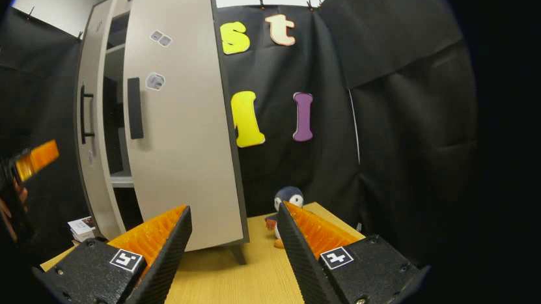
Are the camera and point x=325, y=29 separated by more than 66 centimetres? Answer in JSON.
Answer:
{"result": true}
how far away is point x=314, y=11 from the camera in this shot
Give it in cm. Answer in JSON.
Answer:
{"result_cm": 98.4}
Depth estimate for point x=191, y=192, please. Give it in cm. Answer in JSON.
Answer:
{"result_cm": 34.6}
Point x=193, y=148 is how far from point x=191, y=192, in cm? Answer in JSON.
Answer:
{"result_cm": 9.7}
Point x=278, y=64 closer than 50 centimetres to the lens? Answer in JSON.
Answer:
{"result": false}
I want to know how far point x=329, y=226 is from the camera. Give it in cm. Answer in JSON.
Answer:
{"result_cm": 11.5}
